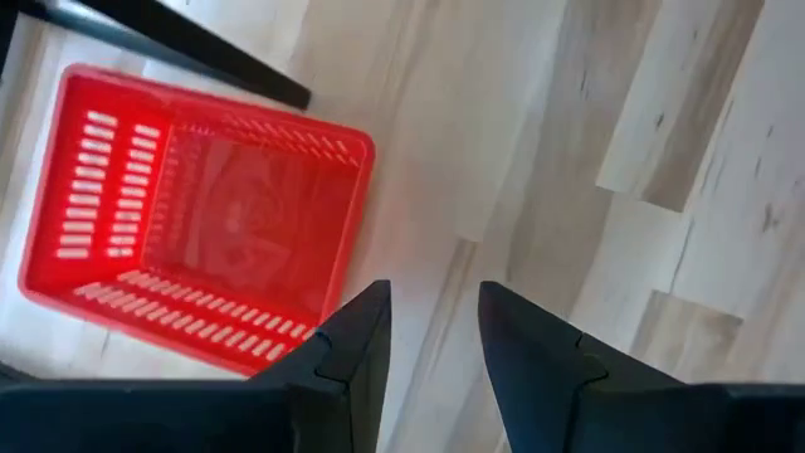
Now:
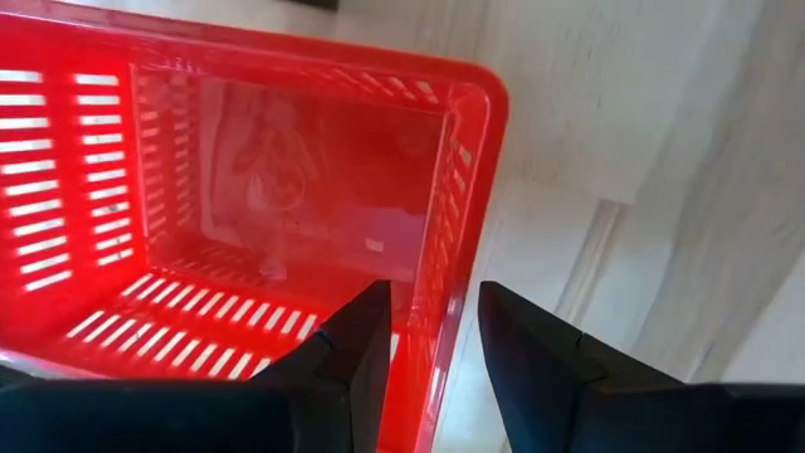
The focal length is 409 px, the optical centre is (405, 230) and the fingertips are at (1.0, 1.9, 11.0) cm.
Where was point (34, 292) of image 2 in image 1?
[61, 259]
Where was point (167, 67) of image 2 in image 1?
[194, 129]
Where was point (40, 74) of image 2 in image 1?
[115, 120]
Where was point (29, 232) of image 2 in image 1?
[73, 215]
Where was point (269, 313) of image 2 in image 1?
[225, 303]
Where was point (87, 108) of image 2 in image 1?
[136, 146]
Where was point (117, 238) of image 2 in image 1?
[126, 238]
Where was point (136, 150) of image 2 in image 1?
[156, 183]
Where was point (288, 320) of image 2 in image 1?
[239, 309]
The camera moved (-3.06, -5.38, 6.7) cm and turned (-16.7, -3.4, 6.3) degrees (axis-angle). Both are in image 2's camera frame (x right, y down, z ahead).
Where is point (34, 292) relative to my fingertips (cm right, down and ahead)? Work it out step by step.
In image 1: (61, 259)
Lens distortion: small
With the camera's turn undone = (61, 259) rotated by (16.7, 3.4, -6.3) degrees = (96, 175)
Disparity in y = 175 - 292 = -117 px
Pixels from centre = 175 - 230 = -55 px
Depth = (focal length × move down - pixels from centre × move ahead) / disparity = (409 × (-5.38) - (-55) × 6.7) / (-117) = (-2200.42 - (-368.5)) / (-117) = -1831.92 / (-117) = 15.7 cm
Right of the camera ≈ -14.5 cm
Down from the camera ≈ 2.4 cm
Offset = (right, down, depth) - fingertips = (-14.5, 2.4, 15.7) - (1.0, 1.9, 11.0) = (-15.5, 0.5, 4.7) cm
Would closing now pinch that exact spot? no
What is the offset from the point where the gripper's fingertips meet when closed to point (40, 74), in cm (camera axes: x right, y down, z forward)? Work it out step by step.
In image 1: (115, 120)
Lens distortion: small
With the camera's turn undone = (115, 120) rotated by (16.7, 3.4, -6.3) degrees = (101, 22)
Disparity in x = 101 - 40 = 61 px
Pixels from centre = 101 - 405 = -304 px
Depth = (focal length × move right - pixels from centre × move ahead) / disparity = (409 × (-3.06) - (-304) × 6.7) / 61 = (-1251.54 - (-2036.8)) / 61 = 785.26 / 61 = 12.9 cm
Right of the camera = (x - centre x) × depth / focal length = (40 - 405) × 12.9 / 409 = -11.5 cm
Down from the camera = (y - centre y) × depth / focal length = (74 - 230) × 12.9 / 409 = -4.9 cm
Offset = (right, down, depth) - fingertips = (-11.5, -4.9, 12.9) - (1.0, 1.9, 11.0) = (-12.5, -6.8, 1.9) cm
Would closing now pinch that exact spot? no
